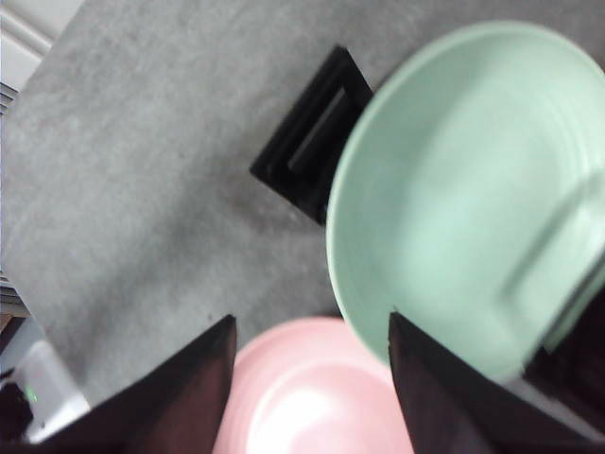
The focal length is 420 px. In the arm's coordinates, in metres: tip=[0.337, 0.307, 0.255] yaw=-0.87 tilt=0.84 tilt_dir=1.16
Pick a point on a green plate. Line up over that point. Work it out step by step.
Green plate: pixel (463, 189)
Spot straight below the gripper: (443, 364)
Offset right in the image ≈ 0.035 m
Offset up in the image ≈ 0.095 m
Image right, in the arm's axes = (cos(yaw), sin(yaw)) = (cos(-0.87), sin(-0.87)) = (0.645, -0.764)
Image up, in the arm's axes = (-sin(yaw), cos(yaw)) = (0.764, 0.645)
Move = offset right × image right + offset up × image up = 0.035 × (0.645, -0.764) + 0.095 × (0.764, 0.645) = (0.095, 0.035) m
New position = tip + move = (0.337, 0.307) + (0.095, 0.035) = (0.432, 0.342) m
Distance to move = √(0.095² + 0.035²) = 0.101 m
Lined up before moving (within 0.02 m)? 0.101 ≥ 0.02, so no
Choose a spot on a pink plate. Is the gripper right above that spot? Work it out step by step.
Pink plate: pixel (312, 396)
Spot straight below the gripper: (443, 364)
Offset right in the image ≈ -0.101 m
Offset up in the image ≈ -0.023 m
Image right, in the arm's axes = (cos(yaw), sin(yaw)) = (cos(-0.87), sin(-0.87)) = (0.645, -0.764)
Image up, in the arm's axes = (-sin(yaw), cos(yaw)) = (0.764, 0.645)
Move = offset right × image right + offset up × image up = -0.101 × (0.645, -0.764) + (-0.023) × (0.764, 0.645) = (-0.083, 0.062) m
New position = tip + move = (0.337, 0.307) + (-0.083, 0.062) = (0.254, 0.369) m
Distance to move = √((-0.083)² + 0.062²) = 0.104 m
Lined up (within 0.02 m)? 0.104 ≥ 0.02, so no
